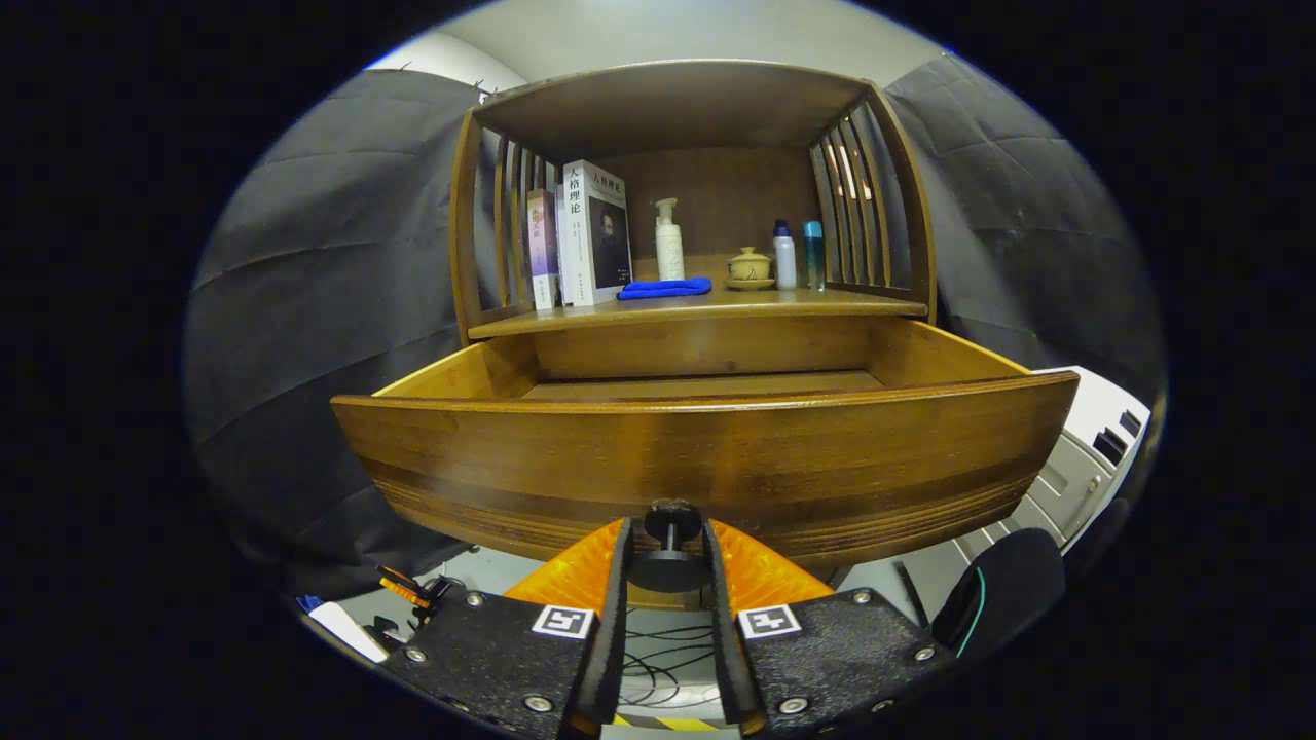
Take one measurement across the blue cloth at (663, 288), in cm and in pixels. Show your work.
Real size ≈ 14.4 cm
Edges: (620, 291), (712, 285)
Size in pixels = √((712 - 620)² + (291 - 285)²) = 92 px
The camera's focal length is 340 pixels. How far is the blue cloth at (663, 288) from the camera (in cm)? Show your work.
Distance = focal length × real size / size in pixels = 340 × 14.4 / 92 = 53.2 cm
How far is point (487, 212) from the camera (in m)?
0.841
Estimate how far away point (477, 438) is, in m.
0.156
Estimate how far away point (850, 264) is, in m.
0.458
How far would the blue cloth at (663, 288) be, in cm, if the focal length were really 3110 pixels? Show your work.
Distance = focal length × real size / size in pixels = 3110 × 14.4 / 92 = 486.8 cm
